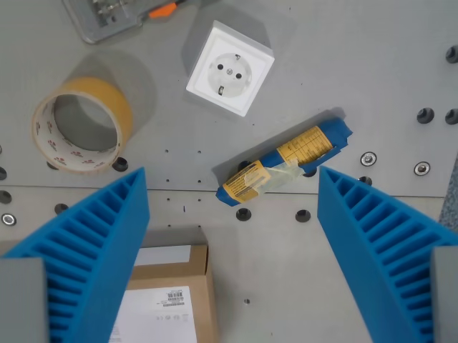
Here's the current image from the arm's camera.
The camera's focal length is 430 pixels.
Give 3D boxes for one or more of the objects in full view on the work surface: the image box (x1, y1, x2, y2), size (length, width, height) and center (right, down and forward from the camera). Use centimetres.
1. white power socket: [186, 21, 275, 116]; [6.3, 6.0, 5.0]; [0.1, -10.0, 41.0] cm
2. yellow tape roll: [32, 77, 133, 174]; [9.0, 8.3, 5.0]; [-14.2, -4.7, 43.4] cm
3. blue yellow tube package: [216, 119, 352, 207]; [15.0, 3.5, 3.5]; [5.7, -1.0, 46.1] cm

